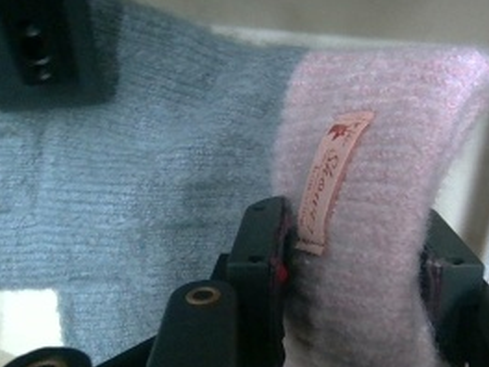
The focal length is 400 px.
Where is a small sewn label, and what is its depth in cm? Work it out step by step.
Location: (341, 138)
Opposite edges: (302, 248), (353, 113)
Apparent span = sqrt((353 - 302)^2 + (248 - 113)^2) = 144 px
Actual span: about 3.4 cm
Distance = focal length * actual span / apparent span = 400 * 3.4 / 144 = 9.4 cm
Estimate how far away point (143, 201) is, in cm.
11.3
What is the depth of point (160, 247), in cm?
11.5
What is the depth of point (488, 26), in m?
0.144
